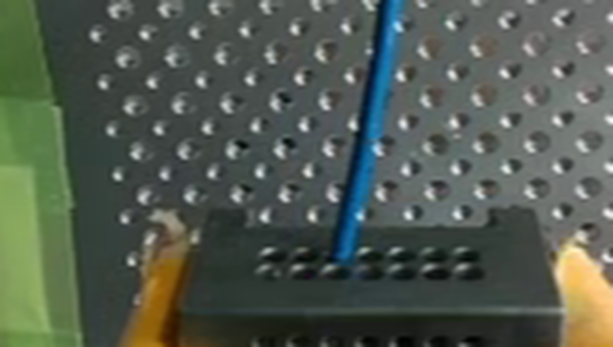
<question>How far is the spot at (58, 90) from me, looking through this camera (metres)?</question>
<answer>0.433 meters</answer>
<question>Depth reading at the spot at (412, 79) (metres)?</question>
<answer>0.412 meters</answer>
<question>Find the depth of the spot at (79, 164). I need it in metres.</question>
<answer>0.446 meters</answer>
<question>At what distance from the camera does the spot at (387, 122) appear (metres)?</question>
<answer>0.420 meters</answer>
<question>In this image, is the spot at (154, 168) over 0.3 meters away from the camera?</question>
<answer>yes</answer>
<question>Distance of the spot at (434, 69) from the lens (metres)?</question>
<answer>0.409 meters</answer>
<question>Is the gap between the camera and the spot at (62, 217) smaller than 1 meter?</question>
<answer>yes</answer>
